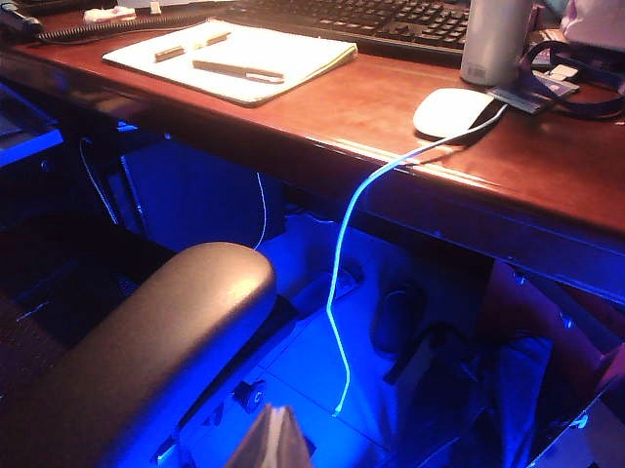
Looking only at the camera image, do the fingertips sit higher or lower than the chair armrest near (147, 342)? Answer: In the camera image, the fingertips appear lower than the chair armrest near (147, 342).
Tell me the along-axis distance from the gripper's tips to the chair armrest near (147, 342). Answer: In the gripper's forward direction, the gap from the tips to the chair armrest near (147, 342) measures 0.166 m.
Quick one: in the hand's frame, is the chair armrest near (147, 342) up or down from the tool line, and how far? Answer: For the arm to point straight at the chair armrest near (147, 342), its up/down shift in the gripper's own frame is 0.134 m down.
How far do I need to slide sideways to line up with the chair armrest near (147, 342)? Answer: The side-to-side move that centers the gripper on the chair armrest near (147, 342) is 0.111 m to the left.
